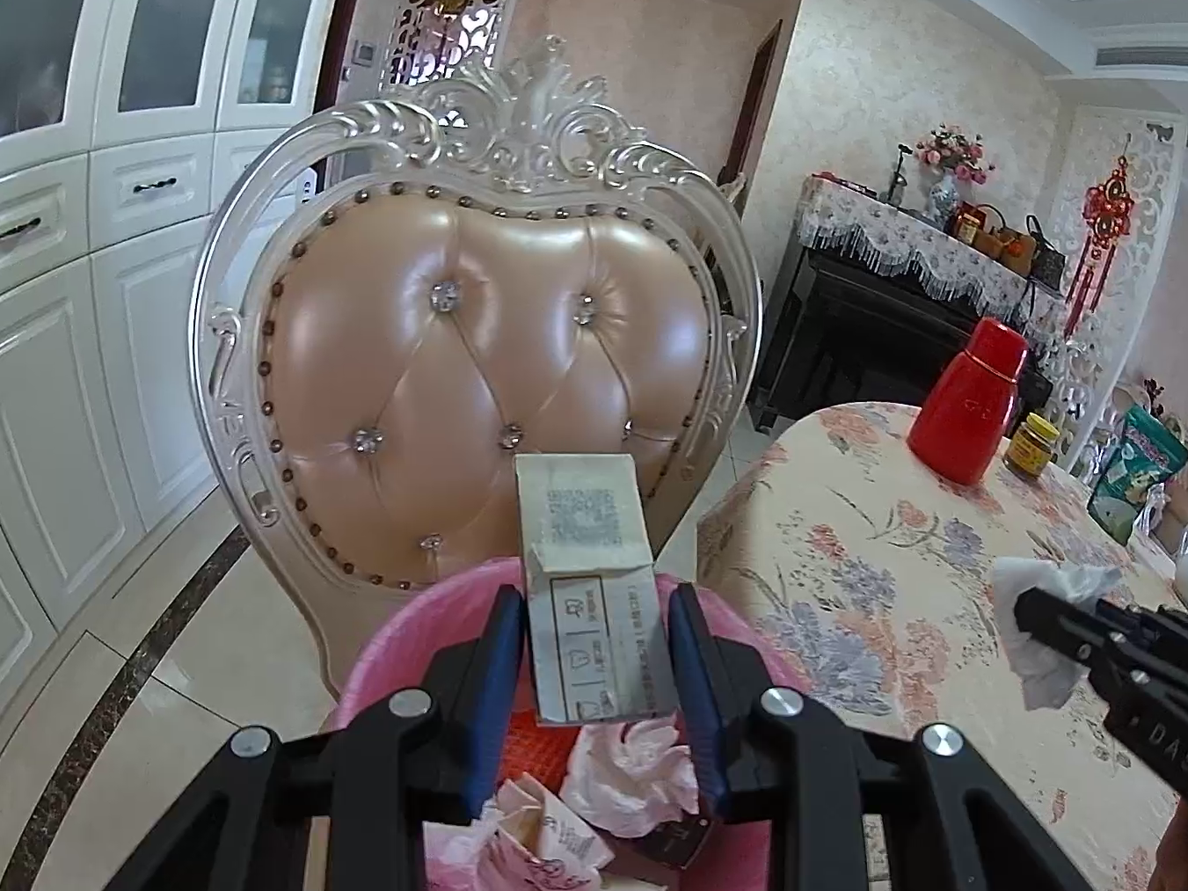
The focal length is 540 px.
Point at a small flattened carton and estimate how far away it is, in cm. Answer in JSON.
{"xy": [592, 586], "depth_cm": 12.1}
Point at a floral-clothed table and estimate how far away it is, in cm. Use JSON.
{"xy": [908, 595], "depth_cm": 42.9}
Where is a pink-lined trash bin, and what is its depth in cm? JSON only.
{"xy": [389, 656], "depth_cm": 24.5}
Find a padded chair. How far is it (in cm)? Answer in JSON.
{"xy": [477, 331], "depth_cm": 41.3}
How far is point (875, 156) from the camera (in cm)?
215.8
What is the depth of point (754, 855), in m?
0.223
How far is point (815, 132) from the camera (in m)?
2.167
